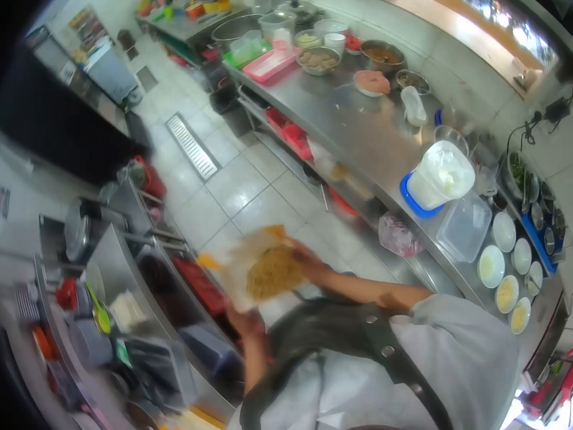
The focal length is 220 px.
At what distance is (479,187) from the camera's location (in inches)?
22.68

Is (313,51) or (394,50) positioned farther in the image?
(313,51)

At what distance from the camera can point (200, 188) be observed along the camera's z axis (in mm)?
1828

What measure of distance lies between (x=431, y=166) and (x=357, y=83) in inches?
19.86

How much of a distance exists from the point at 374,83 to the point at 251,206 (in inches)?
50.31

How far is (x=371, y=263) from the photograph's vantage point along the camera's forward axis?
1.38 m

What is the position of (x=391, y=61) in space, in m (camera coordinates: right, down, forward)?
(0.469, -0.732, 0.765)

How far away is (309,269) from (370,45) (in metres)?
1.02

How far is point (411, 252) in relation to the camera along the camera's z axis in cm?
86.8

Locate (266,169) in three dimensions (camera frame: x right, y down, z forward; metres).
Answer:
(-0.168, -0.362, 1.754)

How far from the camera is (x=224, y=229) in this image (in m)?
1.77

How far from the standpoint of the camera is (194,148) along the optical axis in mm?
1981

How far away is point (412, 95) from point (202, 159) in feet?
5.86

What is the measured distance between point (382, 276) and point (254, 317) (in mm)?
1060

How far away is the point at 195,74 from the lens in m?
1.66

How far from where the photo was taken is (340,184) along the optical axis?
3.412 feet

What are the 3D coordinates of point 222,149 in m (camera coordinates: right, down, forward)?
(-0.588, -0.585, 1.871)

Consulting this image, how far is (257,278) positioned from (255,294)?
0.04m

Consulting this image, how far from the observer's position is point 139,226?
3.808 ft
